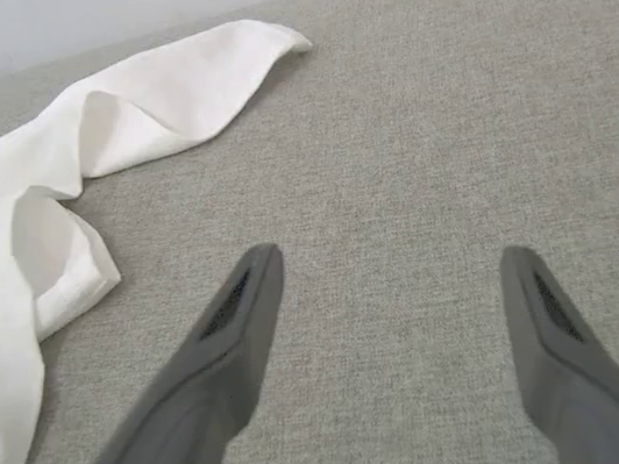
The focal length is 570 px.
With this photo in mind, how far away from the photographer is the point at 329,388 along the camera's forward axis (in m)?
0.19

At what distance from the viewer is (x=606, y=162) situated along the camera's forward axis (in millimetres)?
195

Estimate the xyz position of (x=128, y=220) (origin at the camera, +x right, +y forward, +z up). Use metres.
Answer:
(-0.079, 0.268, 0.006)

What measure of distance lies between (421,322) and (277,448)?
5.8 cm

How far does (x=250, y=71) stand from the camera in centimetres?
29.4

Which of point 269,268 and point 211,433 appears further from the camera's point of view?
point 269,268

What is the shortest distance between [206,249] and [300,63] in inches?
4.82

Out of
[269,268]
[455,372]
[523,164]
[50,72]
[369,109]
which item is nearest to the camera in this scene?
[269,268]

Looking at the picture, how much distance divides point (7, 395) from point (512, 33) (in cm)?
25.6

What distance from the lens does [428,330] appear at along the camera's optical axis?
184mm

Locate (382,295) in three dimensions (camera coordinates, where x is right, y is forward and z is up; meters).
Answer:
(0.025, 0.197, -0.022)

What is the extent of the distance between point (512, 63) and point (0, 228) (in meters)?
0.23

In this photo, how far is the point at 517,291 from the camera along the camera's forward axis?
0.10 m

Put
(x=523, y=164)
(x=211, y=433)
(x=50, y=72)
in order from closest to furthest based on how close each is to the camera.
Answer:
(x=211, y=433) < (x=523, y=164) < (x=50, y=72)

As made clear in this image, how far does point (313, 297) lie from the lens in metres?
0.21

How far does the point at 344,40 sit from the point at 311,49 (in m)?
0.02

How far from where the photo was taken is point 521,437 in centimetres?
15.6

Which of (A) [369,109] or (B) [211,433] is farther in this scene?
(A) [369,109]

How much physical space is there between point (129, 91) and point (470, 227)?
18.4 centimetres

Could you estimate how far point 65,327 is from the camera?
0.794 feet

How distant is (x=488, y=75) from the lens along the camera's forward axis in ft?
0.80

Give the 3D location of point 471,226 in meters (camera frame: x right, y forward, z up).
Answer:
(0.058, 0.200, 0.002)

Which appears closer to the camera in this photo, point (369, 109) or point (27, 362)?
point (27, 362)
